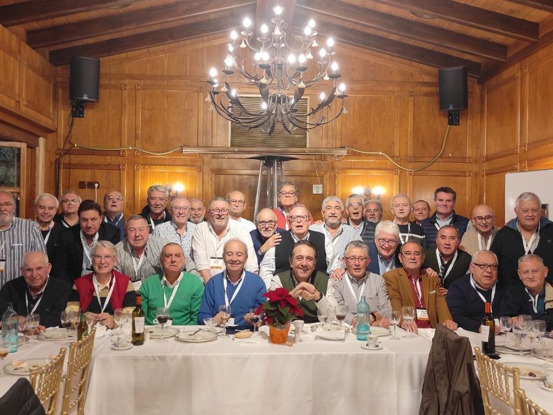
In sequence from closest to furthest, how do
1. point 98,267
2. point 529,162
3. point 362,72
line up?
point 98,267 → point 529,162 → point 362,72

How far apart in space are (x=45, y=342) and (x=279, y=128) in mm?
5527

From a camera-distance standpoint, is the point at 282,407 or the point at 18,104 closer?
the point at 282,407

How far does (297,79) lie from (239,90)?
340cm

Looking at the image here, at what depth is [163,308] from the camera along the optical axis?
315 cm

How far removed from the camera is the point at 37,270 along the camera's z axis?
346 centimetres

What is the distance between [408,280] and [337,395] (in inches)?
49.8

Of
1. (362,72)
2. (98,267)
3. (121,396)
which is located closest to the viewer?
(121,396)

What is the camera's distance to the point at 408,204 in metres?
5.12

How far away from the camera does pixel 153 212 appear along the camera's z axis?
542cm

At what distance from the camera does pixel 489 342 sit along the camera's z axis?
2.88 meters

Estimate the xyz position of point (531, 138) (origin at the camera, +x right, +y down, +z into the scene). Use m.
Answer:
(3.38, -0.91, 6.41)

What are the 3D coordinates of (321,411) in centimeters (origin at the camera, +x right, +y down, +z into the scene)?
(27, 124, 293)

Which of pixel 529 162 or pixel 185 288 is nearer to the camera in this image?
pixel 185 288

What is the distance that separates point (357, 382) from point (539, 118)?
16.0 feet

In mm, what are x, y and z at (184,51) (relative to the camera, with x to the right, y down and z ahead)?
(-1480, -2512, 7704)

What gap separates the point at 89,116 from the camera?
753 centimetres

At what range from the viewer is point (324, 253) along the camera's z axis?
4600 millimetres

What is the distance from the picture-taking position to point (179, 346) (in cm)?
299

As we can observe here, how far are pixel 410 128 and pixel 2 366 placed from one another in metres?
6.79

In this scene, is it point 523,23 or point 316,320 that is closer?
point 316,320

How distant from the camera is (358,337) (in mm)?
3179

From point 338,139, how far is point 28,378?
6.15 metres
